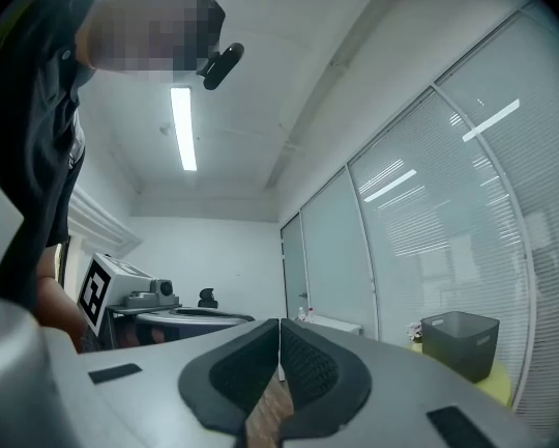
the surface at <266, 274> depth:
114.7 inches.
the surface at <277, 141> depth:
97.0 inches.
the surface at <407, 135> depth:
37.6 inches.
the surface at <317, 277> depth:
76.6 inches.
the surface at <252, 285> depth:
108.2 inches.
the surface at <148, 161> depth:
90.9 inches.
